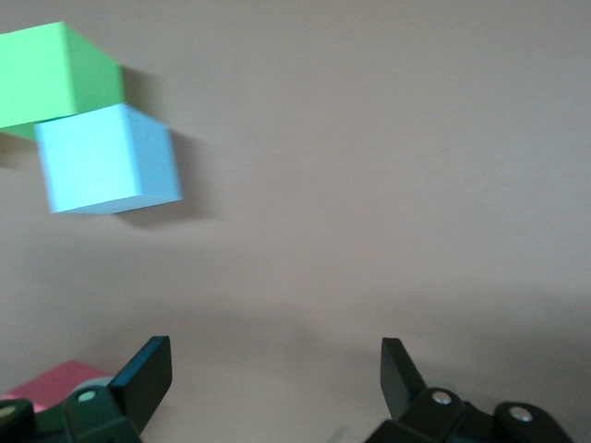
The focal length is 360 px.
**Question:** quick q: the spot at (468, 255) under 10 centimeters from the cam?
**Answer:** nope

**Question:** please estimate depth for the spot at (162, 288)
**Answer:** I'd estimate 28.6 centimeters.

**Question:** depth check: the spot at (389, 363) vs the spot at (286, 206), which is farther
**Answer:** It would be the spot at (286, 206).

